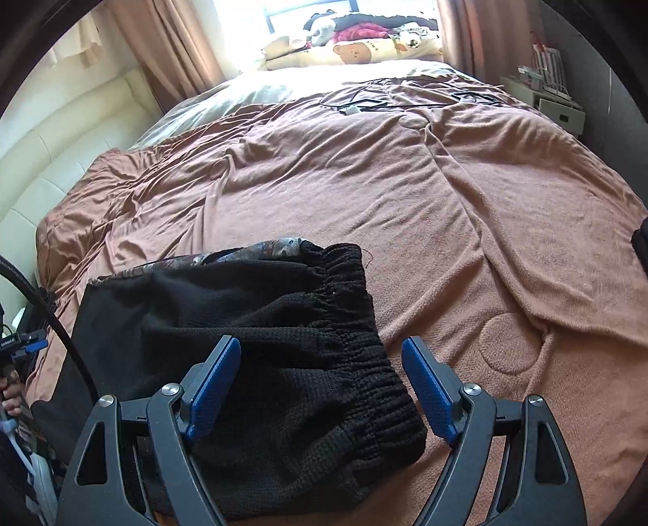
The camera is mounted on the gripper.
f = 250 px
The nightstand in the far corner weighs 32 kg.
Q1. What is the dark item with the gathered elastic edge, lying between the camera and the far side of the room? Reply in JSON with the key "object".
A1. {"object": "a pair of pants or shorts"}

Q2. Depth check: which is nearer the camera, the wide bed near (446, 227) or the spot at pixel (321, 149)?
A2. wide bed near (446, 227)

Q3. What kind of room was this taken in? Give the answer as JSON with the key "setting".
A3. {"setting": "bedroom"}

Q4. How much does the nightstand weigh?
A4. The nightstand weighs 32 kg.

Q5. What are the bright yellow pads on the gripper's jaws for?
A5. The pads are blue, not yellow.

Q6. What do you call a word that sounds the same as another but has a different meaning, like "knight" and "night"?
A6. Such a word is called a homophone.

